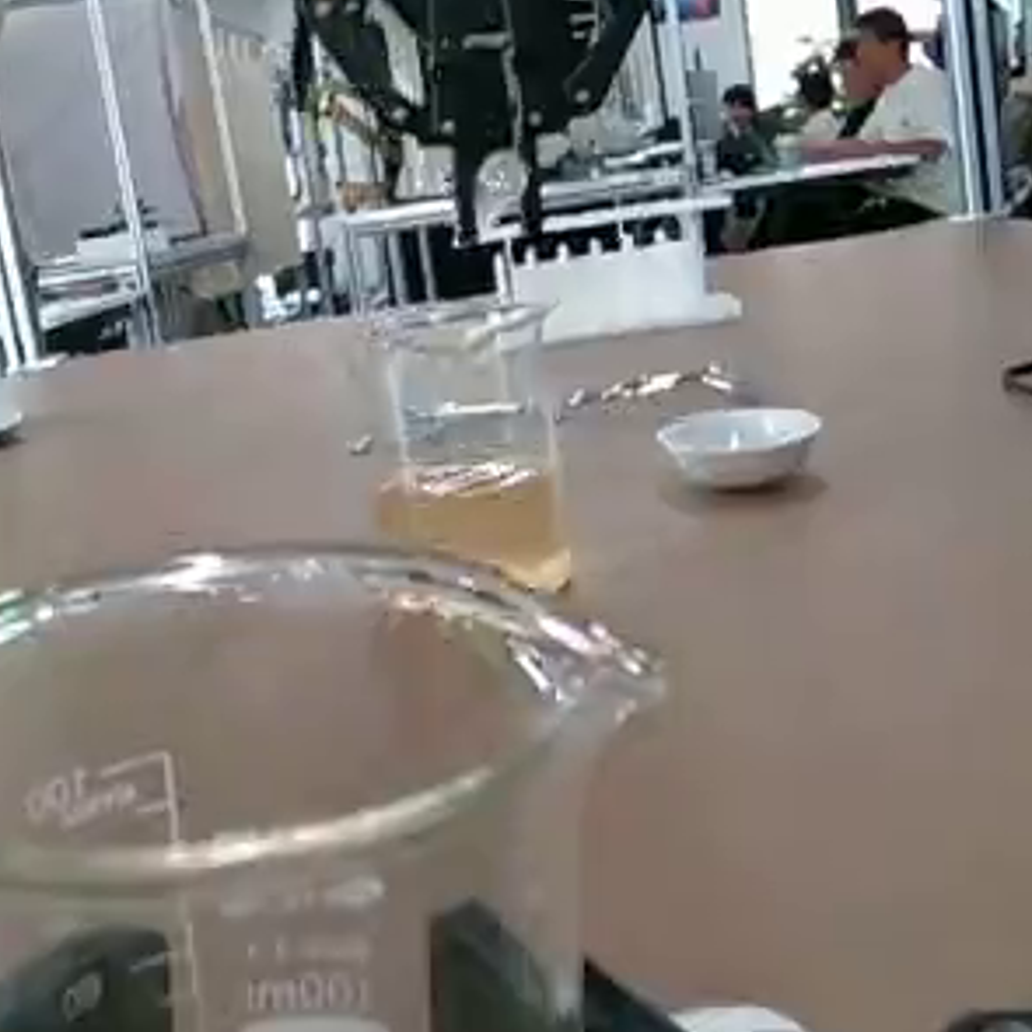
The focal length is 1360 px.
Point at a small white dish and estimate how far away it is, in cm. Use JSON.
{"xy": [718, 446], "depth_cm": 56.5}
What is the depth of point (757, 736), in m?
0.345
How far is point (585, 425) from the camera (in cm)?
77.0
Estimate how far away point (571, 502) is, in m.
0.607
